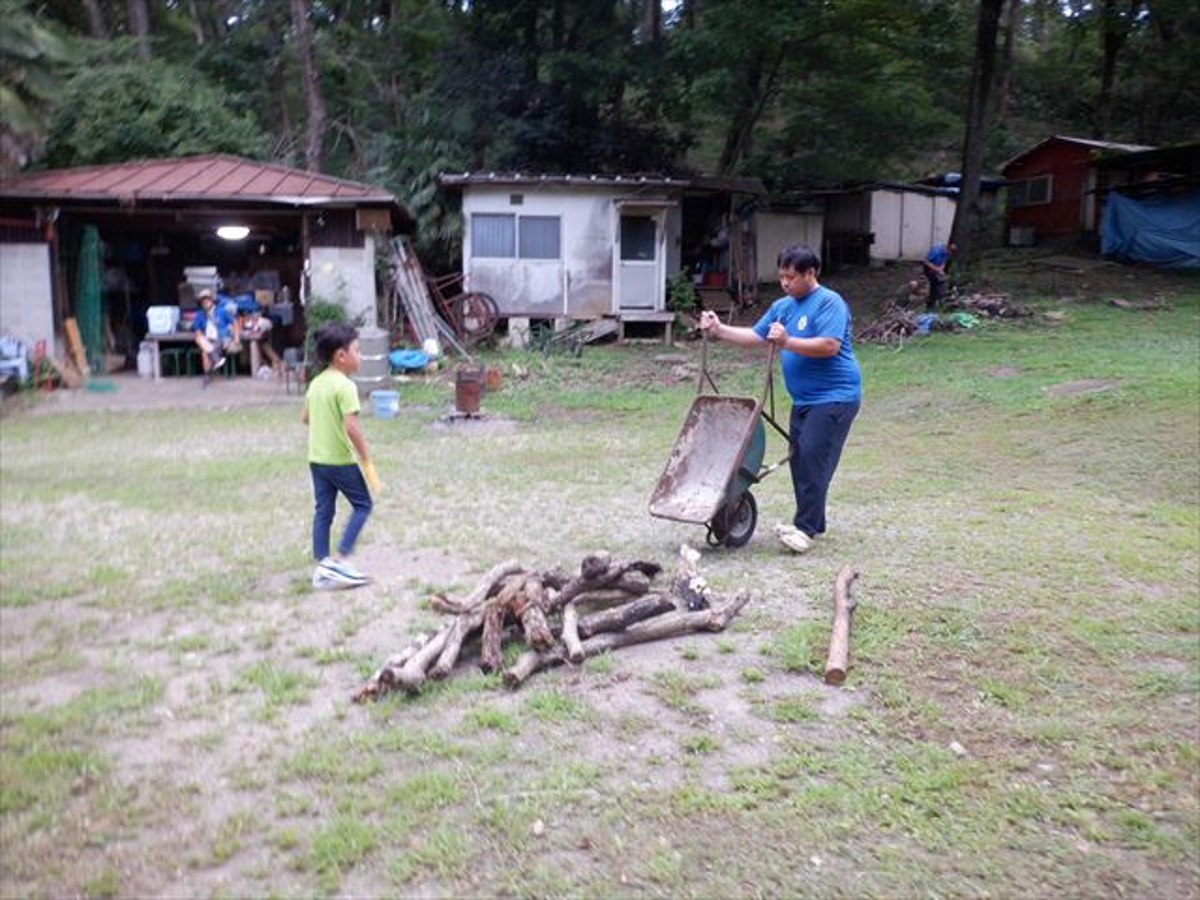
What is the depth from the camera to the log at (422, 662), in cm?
414.8
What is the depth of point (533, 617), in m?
4.54
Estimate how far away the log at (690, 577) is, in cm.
501.2
